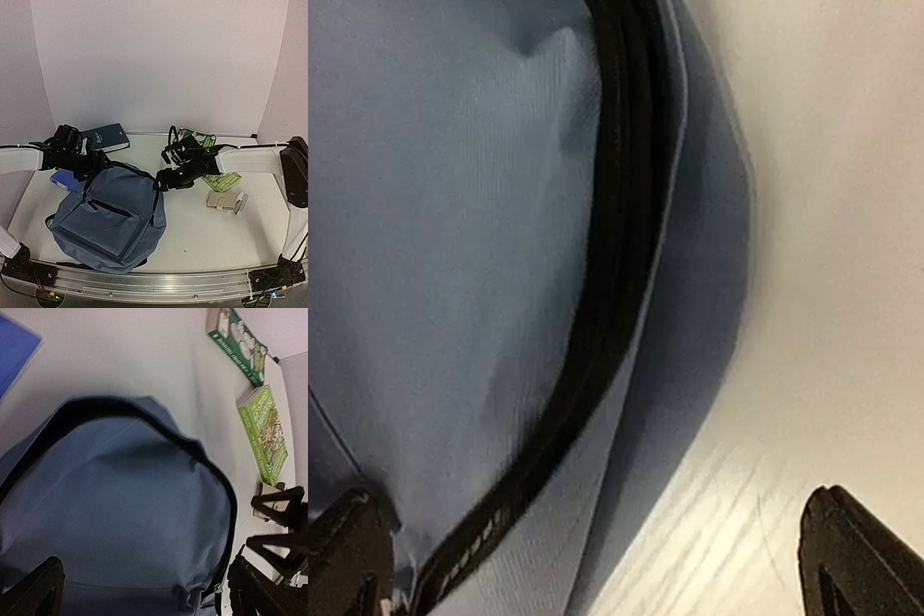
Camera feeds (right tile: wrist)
the black zipper seen at (624,150) L-R distance from jaws	right 3 mm
fingers-to-black zipper seen at (624,150) vertical offset, tool frame	up 32 mm
the black zipper seen at (624,150) observed depth	162 mm
